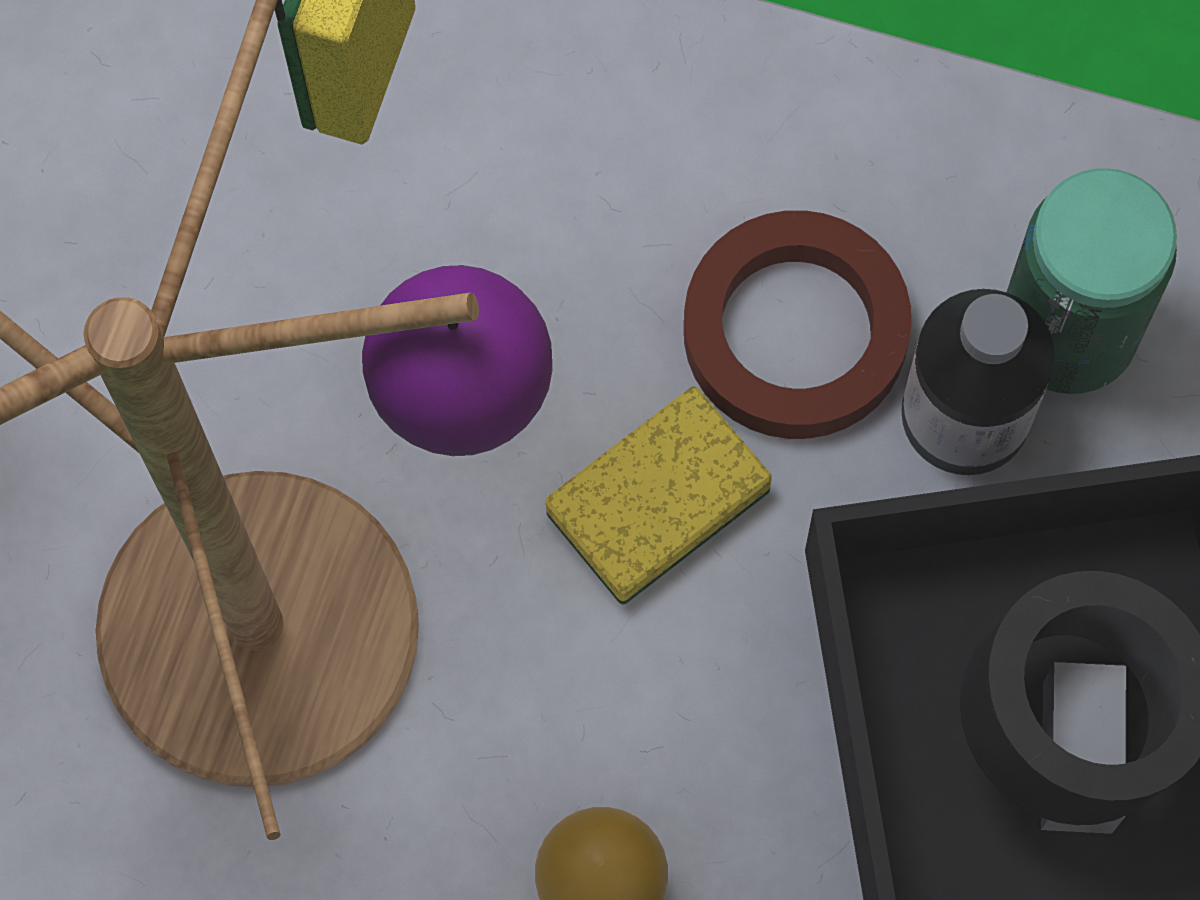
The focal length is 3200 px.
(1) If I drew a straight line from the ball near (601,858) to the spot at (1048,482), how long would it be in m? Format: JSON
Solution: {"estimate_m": 0.28}
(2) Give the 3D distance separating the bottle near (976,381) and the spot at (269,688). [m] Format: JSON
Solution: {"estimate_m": 0.37}
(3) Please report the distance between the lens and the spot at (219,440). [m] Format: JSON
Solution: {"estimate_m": 1.61}
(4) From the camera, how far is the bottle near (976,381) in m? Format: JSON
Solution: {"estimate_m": 1.50}
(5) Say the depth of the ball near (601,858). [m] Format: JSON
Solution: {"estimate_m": 1.48}
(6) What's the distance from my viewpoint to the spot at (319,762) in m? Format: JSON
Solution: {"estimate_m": 1.55}
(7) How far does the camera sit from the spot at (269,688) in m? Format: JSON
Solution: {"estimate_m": 1.56}
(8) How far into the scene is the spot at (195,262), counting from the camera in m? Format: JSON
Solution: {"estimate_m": 1.64}
